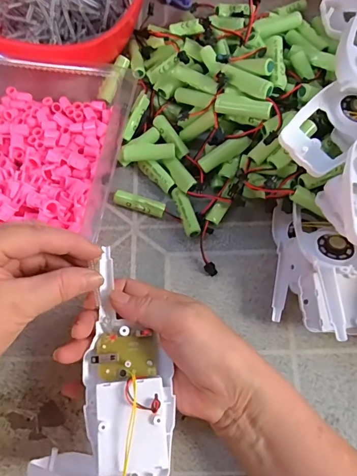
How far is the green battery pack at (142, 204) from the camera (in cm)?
36.7
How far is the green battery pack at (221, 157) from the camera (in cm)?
35.1
